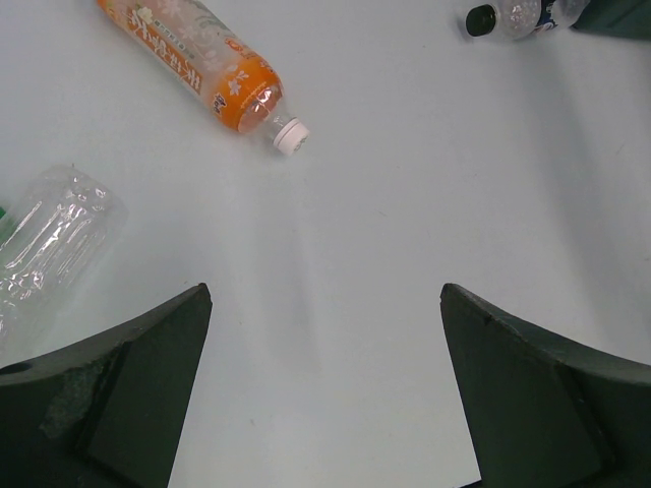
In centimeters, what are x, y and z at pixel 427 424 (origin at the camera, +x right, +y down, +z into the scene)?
(9.0, 16.1, 35.9)

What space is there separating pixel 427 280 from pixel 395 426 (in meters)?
0.138

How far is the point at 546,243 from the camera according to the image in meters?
0.439

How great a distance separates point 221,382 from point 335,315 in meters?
0.111

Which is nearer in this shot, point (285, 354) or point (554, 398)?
point (554, 398)

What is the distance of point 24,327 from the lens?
0.292 meters

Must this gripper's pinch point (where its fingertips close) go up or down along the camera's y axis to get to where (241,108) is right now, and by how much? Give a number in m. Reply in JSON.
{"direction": "up", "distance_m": 0.132}

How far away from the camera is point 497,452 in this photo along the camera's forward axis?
0.320 ft

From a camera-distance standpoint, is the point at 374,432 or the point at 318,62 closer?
the point at 374,432

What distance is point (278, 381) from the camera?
33.4cm

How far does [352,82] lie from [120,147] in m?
0.237

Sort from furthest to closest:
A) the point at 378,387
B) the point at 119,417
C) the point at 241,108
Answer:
the point at 378,387, the point at 241,108, the point at 119,417

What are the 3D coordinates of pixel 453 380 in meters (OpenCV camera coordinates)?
(0.118, 0.126, 0.375)

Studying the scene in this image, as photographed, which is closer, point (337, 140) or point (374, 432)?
point (374, 432)

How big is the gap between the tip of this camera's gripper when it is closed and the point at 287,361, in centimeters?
20.9

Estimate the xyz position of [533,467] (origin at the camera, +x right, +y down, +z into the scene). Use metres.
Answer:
(0.042, 0.045, 0.080)

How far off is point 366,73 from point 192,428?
0.379 m

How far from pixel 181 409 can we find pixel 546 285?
41.4 cm

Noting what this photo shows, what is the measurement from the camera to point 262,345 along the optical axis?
0.337 metres

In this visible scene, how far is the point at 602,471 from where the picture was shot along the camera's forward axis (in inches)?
2.47

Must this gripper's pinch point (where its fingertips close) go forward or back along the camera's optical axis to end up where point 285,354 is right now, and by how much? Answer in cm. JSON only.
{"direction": "forward", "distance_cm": 19.1}

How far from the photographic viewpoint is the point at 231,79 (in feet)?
1.044

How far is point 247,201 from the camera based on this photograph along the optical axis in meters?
0.361

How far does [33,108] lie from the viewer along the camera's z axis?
1.083ft

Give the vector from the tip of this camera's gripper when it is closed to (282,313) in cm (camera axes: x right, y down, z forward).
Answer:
(-3.9, 4.0, 19.8)

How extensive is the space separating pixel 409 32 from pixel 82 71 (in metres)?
0.342

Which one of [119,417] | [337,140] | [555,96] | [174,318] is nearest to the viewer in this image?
[119,417]
